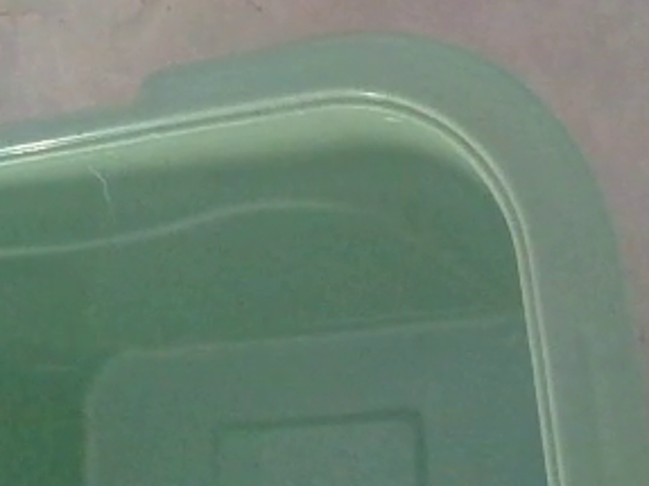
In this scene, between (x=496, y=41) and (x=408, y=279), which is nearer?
(x=408, y=279)

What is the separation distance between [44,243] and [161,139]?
0.075 m

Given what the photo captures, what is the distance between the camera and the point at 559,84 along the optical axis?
12.89 inches

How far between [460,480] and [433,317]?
58mm

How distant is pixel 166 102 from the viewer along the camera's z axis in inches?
6.39

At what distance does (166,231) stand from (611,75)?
0.187m

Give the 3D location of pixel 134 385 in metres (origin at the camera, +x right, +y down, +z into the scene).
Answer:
(-0.075, 0.057, 0.371)

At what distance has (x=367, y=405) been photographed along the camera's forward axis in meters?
0.333

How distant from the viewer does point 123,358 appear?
1.226 ft

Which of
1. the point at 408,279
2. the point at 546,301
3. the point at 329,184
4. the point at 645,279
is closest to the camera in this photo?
the point at 546,301

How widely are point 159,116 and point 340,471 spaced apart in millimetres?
205

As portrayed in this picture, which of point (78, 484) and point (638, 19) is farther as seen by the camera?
point (78, 484)

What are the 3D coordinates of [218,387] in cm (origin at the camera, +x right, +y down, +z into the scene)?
(-4.1, 5.7, 35.8)

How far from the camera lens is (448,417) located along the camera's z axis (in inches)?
12.63

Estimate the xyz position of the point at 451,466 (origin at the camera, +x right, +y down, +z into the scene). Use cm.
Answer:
(4.6, 8.0, 31.7)

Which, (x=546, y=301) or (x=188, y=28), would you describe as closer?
(x=546, y=301)

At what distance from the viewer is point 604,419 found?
12.3 cm

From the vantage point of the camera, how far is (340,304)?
0.985ft

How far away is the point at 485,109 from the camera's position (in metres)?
0.138

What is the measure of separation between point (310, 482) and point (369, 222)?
158 mm

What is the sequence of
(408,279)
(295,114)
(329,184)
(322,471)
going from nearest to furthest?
(295,114)
(329,184)
(408,279)
(322,471)

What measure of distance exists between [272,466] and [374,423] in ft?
0.143

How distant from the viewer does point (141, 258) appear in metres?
0.241
